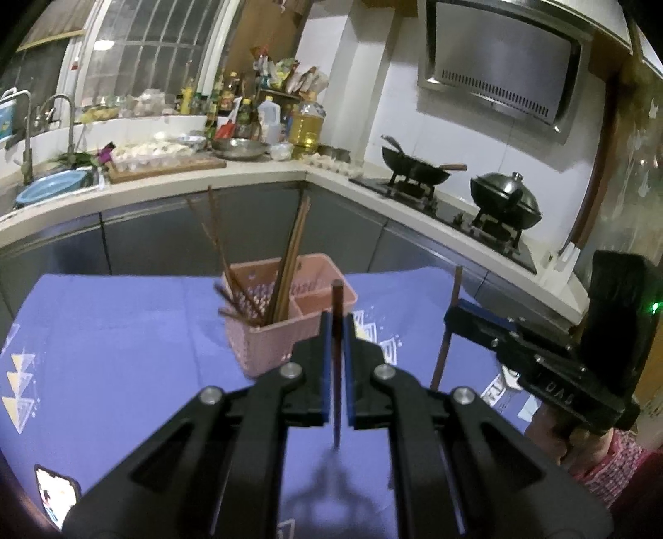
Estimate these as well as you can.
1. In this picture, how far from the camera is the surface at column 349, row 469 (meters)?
0.229 m
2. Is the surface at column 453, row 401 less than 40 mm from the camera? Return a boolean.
false
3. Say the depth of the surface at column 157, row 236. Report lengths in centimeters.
57.7 cm
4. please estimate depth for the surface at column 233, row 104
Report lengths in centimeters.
101.2 cm
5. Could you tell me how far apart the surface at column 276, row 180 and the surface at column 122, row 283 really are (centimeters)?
62.5 cm
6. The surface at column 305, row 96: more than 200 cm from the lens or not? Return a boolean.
false
